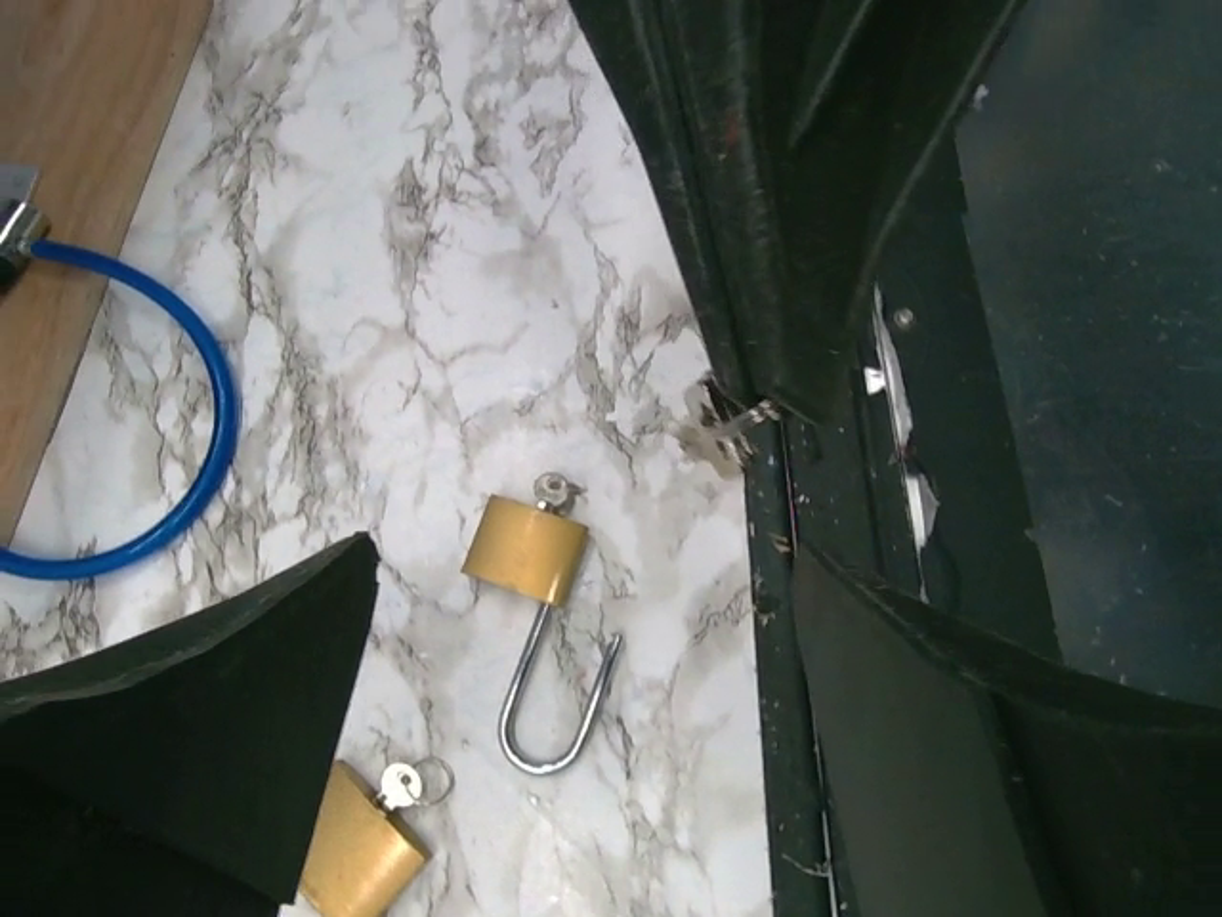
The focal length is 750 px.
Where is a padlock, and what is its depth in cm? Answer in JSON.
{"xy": [527, 549], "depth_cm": 39.2}
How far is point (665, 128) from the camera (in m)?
0.098
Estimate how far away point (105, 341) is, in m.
0.473
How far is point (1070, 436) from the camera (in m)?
0.409
